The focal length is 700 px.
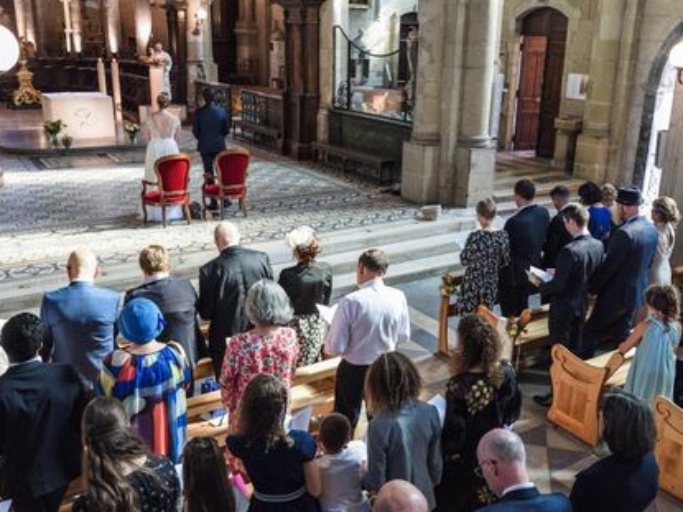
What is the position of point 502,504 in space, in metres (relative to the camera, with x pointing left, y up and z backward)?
(-0.58, -0.89, -2.49)

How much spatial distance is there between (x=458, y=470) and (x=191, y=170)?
9801mm

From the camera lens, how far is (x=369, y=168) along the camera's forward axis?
474 inches

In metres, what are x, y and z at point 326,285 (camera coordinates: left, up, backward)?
(0.09, -0.19, -4.55)

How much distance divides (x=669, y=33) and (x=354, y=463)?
11.3m

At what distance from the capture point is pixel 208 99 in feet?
32.0

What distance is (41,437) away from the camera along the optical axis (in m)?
3.16

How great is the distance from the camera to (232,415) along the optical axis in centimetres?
370

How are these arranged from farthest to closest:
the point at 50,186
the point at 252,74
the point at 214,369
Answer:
the point at 252,74, the point at 50,186, the point at 214,369

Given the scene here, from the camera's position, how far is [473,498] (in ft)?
11.3

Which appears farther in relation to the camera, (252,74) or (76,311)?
(252,74)

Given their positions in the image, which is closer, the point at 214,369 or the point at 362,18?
the point at 214,369

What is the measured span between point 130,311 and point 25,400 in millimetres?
565

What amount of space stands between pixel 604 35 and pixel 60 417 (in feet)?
39.8

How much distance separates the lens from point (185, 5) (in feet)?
60.3

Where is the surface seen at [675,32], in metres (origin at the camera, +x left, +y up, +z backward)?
(-5.68, 3.80, -11.61)

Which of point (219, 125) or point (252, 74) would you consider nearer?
point (219, 125)

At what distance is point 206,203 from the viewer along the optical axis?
1027 centimetres

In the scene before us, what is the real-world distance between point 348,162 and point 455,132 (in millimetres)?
2929

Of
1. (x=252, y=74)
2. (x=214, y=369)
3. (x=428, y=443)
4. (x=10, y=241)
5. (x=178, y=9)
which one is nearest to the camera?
(x=428, y=443)

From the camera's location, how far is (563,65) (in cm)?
1423

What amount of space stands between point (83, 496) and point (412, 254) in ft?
22.2

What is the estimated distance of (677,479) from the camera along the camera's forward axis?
4513 mm
